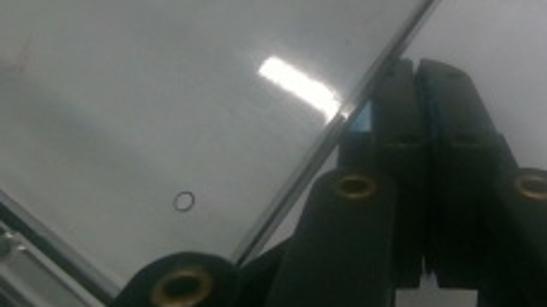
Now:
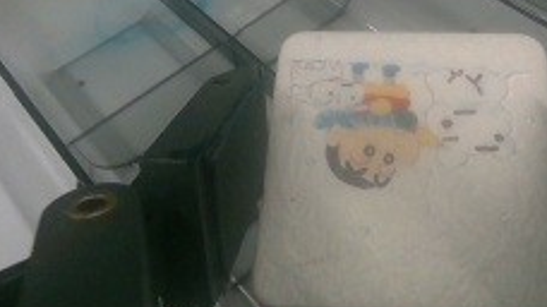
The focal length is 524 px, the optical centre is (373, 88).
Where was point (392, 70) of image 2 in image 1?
out of view
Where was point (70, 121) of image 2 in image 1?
out of view
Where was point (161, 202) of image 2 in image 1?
on the gripper
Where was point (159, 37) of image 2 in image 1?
out of view
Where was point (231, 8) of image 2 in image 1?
out of view
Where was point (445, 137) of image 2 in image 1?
out of view
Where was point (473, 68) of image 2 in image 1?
out of view
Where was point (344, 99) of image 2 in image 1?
out of view
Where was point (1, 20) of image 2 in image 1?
out of view
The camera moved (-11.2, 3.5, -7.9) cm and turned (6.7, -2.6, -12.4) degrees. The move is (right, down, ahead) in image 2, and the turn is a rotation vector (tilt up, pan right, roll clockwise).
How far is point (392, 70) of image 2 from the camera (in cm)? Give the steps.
In image 1: out of view, so can't triangulate
Depth ≈ 9.5 cm
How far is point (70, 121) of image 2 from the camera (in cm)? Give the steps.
In image 1: out of view, so can't triangulate
Depth ≈ 18.5 cm
